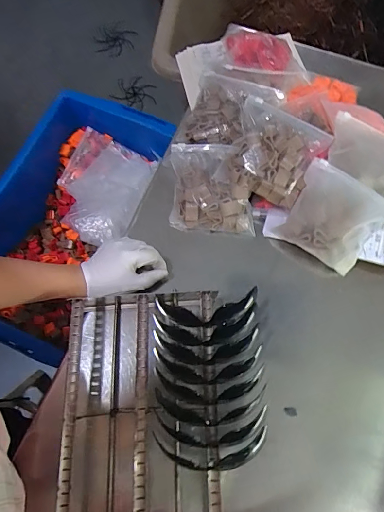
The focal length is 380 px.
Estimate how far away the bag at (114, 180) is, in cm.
82.9
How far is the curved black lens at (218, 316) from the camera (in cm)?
49.5
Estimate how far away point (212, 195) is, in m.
0.583
